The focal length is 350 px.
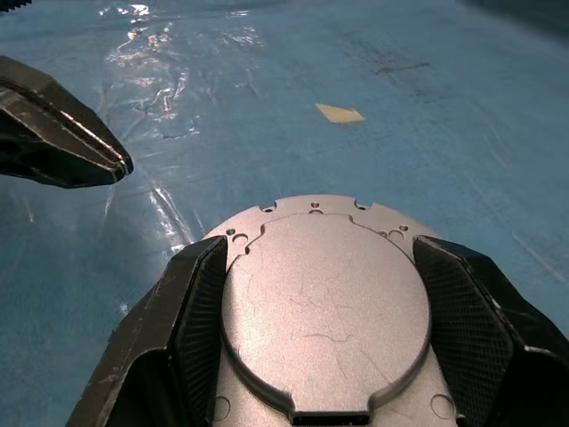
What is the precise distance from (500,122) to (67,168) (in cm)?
26.6

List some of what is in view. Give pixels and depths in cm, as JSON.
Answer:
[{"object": "motor housing", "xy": [324, 308], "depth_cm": 8.6}]

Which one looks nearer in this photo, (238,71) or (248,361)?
(248,361)

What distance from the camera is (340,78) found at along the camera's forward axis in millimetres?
284

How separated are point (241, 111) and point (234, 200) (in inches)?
3.54

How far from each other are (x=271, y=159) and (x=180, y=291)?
0.144 meters

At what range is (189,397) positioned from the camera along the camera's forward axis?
0.217 feet

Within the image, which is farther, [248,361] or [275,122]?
[275,122]

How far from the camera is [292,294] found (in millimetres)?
89

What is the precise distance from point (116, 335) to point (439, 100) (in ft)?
0.898

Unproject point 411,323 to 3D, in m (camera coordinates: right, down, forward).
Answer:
(0.031, 0.025, 0.082)

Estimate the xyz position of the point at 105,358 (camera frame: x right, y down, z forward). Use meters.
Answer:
(-0.031, 0.025, 0.061)

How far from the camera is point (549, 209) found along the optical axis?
18.4cm

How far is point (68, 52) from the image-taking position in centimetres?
30.0

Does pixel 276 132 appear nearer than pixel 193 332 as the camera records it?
No

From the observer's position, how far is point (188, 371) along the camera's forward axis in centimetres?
6.6

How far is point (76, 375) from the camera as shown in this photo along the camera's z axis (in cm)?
11.8

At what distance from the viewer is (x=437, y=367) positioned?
0.080 metres
